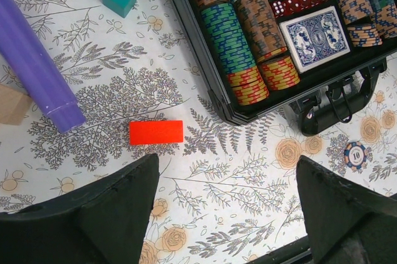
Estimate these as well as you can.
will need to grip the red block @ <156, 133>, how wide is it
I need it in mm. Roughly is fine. Approx. 25 millimetres.
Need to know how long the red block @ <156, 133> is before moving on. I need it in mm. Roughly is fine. Approx. 55 millimetres.
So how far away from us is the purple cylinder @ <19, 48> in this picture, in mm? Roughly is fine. Approx. 230 millimetres.
